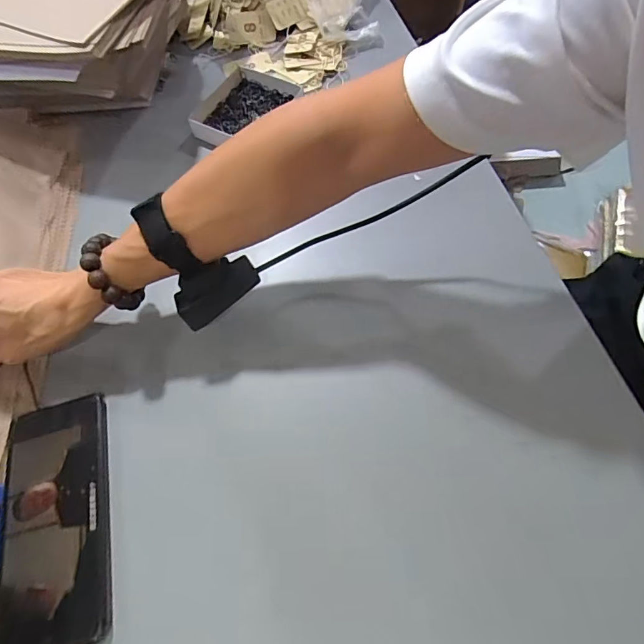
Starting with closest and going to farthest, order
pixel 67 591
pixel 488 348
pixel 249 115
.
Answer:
pixel 67 591 < pixel 488 348 < pixel 249 115

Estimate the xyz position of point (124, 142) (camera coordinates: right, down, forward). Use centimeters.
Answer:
(-24.3, -21.9, 53.1)

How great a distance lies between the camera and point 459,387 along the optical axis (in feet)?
1.321

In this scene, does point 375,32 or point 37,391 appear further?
point 375,32

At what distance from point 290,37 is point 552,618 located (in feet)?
2.126

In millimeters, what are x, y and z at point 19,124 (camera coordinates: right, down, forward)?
(-376, -244, 528)

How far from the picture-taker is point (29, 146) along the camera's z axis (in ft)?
1.666

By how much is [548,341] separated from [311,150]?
0.832ft

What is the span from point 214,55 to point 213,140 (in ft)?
0.553

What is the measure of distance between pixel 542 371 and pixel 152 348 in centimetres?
32.9

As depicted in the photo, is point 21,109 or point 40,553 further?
point 21,109

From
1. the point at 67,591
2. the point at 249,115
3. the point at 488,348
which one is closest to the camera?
the point at 67,591

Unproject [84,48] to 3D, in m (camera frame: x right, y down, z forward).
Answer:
(-0.223, -0.256, 0.391)

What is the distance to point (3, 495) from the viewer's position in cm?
37.5

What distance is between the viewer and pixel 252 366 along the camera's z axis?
0.408 metres

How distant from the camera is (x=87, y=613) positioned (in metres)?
0.337

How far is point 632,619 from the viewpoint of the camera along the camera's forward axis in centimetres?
36.7

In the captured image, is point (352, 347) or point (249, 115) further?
point (249, 115)

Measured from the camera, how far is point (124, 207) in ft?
1.630

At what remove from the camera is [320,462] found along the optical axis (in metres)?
0.418

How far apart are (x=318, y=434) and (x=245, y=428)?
0.062 metres

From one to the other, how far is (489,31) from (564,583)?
38.1cm

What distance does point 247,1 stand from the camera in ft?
1.852
